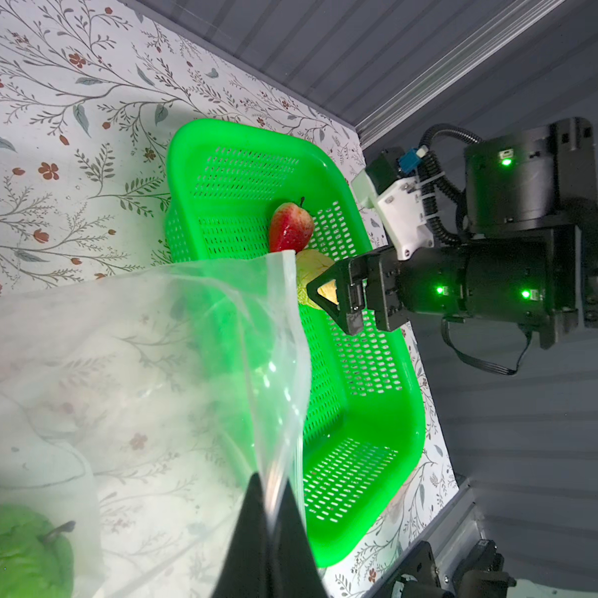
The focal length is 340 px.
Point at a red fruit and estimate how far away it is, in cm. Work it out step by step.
Pixel: (290, 227)
Opposite edges: (270, 227), (314, 227)
Span in pixels = 314 - 270 = 44 px
Actual span ~ 5.8 cm
Distance = focal length * actual span / span in pixels = 340 * 5.8 / 44 = 44.8 cm
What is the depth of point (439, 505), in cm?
55.9
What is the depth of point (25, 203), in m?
0.279
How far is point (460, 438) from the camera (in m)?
0.658
